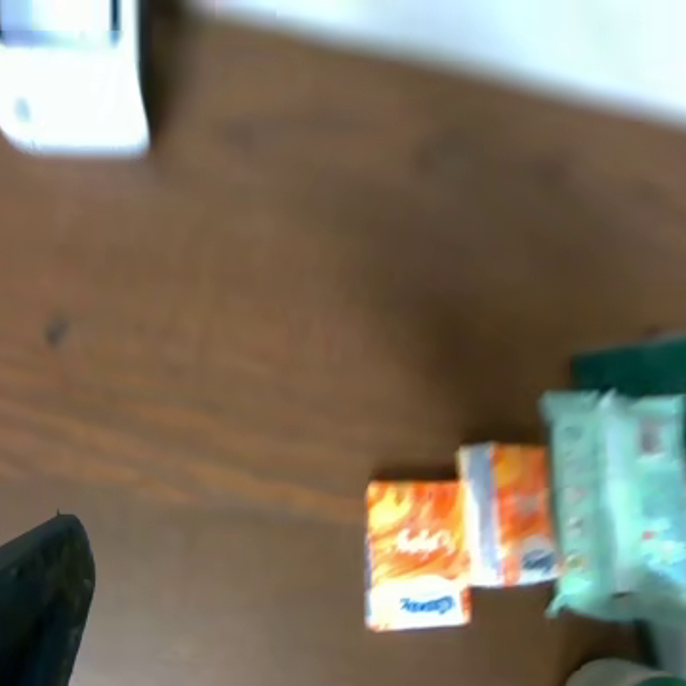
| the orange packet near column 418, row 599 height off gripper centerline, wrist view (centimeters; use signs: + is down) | 18.4 |
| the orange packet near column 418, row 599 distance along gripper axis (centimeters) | 16.4 |
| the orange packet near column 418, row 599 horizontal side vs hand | right |
